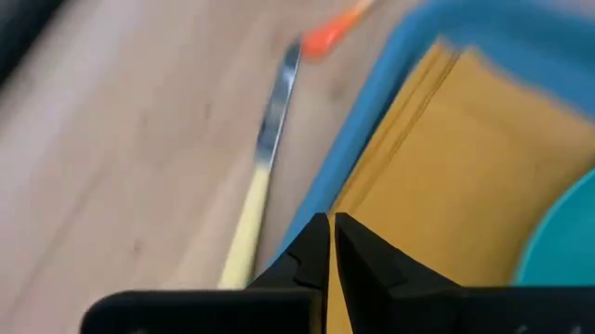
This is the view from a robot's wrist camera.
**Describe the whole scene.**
A knife with a pale yellow handle lies on a light wooden surface, with part of an orange object near its tip. To the right is a blue-edged item with a tan or orange-brown interior, and a teal rounded object is partly in view. Black gripper parts show at the bottom of the photo.

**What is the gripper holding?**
The gripper doesn't appear to be holding anything.

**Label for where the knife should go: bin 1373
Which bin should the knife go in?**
The knife should go in bin 1373.

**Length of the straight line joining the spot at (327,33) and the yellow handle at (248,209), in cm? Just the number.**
14.7

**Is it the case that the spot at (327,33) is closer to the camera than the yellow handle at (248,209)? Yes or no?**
No.

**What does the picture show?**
A close view from above a wooden surface shows a pale-handled knife beside a blue-edged, tan-filled item, with black gripper parts at the bottom.

